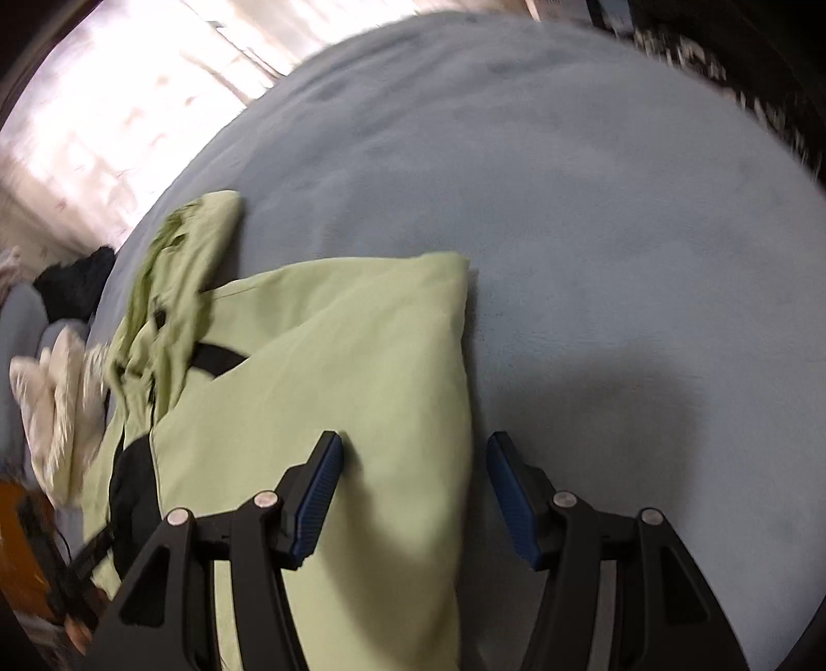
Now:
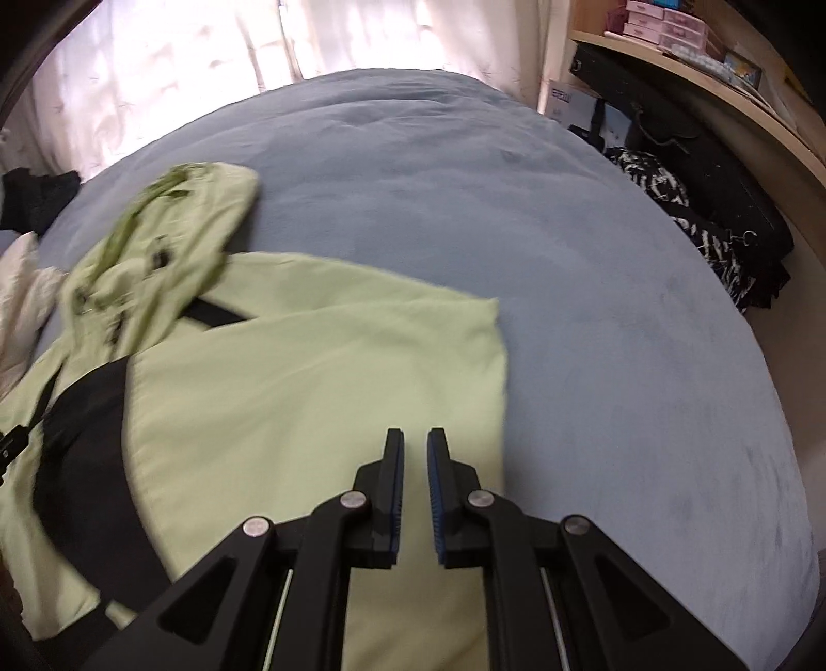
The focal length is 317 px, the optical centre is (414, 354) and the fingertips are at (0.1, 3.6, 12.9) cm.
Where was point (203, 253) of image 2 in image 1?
[186, 301]
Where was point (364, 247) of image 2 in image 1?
[340, 231]
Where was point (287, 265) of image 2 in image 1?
[259, 285]
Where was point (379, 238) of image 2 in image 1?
[355, 213]
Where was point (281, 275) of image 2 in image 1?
[255, 299]
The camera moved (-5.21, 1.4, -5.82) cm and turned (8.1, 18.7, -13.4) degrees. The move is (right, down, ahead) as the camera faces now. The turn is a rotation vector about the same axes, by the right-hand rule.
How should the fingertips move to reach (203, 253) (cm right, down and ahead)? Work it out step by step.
Same point in image 1: (186, 301)
Lens distortion: large, but it mostly cancels out here
Without the rotation = (186, 301) rotated by (-8.1, -18.7, 13.4) degrees = (8, 252)
Parallax in x = 8 - 203 = -195 px
Pixels from centre = 8 - 414 = -406 px
Depth = (focal length · move right - pixels from centre · move ahead) / parallax = (317 · (-5.21) - (-406) · (-5.82)) / (-195) = (-1651.57 - 2362.92) / (-195) = -4014.49 / (-195) = 20.6 cm
Right of the camera ≈ -17.2 cm
Down from the camera ≈ -8.2 cm
Offset = (right, down, depth) - fingertips = (-17.2, -8.2, 20.6) - (0.1, 3.6, 12.9) = (-17.3, -11.8, 7.7) cm
Between the fingers? no
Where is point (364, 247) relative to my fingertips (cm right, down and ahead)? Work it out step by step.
Same point in image 1: (340, 231)
Lens distortion: small
Without the rotation = (340, 231) rotated by (-8.1, -18.7, 13.4) degrees = (255, 241)
Parallax in x = 255 - 364 = -109 px
Pixels from centre = 255 - 414 = -159 px
Depth = (focal length · move right - pixels from centre · move ahead) / parallax = (317 · (-5.21) - (-159) · (-5.82)) / (-109) = (-1651.57 - 925.38) / (-109) = -2576.95 / (-109) = 23.6 cm
Right of the camera ≈ -3.9 cm
Down from the camera ≈ -8.4 cm
Offset = (right, down, depth) - fingertips = (-3.9, -8.4, 23.6) - (0.1, 3.6, 12.9) = (-4.0, -12.0, 10.7) cm
Between the fingers? no
